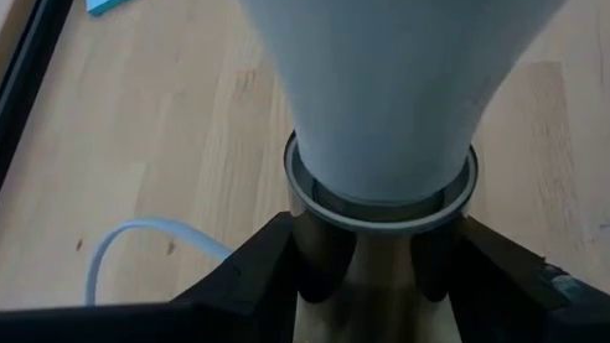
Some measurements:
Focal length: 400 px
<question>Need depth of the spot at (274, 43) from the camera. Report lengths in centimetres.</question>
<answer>Depth: 5.4 cm.</answer>
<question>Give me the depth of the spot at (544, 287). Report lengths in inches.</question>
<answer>Its depth is about 2.5 in.</answer>
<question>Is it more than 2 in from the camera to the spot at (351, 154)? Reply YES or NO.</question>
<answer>YES</answer>
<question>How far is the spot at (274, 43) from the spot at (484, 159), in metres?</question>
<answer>0.178 m</answer>
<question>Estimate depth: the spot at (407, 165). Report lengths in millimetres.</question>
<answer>Somewhere near 61 mm.</answer>
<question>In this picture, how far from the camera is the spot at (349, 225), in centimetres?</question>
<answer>That's 6.9 cm.</answer>
